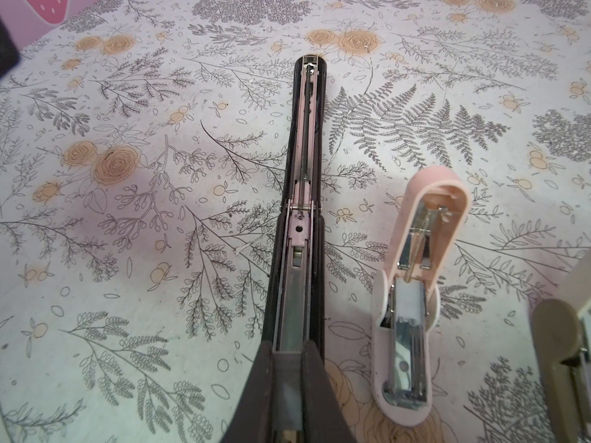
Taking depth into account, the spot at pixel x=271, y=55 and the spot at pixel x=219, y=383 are 280 millimetres apart.
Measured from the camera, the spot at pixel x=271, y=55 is 263 millimetres away.
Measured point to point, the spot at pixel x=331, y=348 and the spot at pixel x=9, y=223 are 251 millimetres apart.
